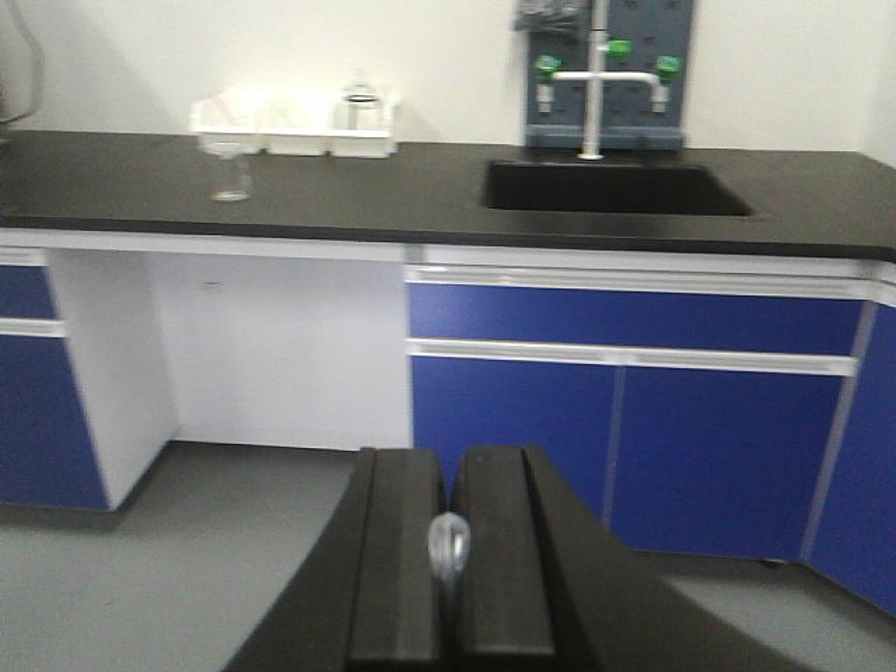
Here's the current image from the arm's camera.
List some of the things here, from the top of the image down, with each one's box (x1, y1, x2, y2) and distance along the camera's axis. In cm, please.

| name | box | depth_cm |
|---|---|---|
| white lab faucet | [550, 0, 669, 160] | 155.5 |
| clear glass | [336, 70, 382, 130] | 164.5 |
| white plastic tray | [189, 91, 265, 154] | 176.3 |
| white plastic tray | [262, 92, 332, 155] | 181.4 |
| white plastic tray | [330, 98, 400, 158] | 160.1 |
| clear glass | [204, 141, 252, 202] | 126.8 |
| black sink | [484, 161, 752, 216] | 160.3 |
| blue cabinet | [809, 307, 896, 613] | 124.9 |
| blue cabinet | [0, 336, 108, 508] | 145.3 |
| blue cabinet | [412, 357, 615, 515] | 129.7 |
| blue cabinet | [610, 368, 841, 560] | 128.7 |

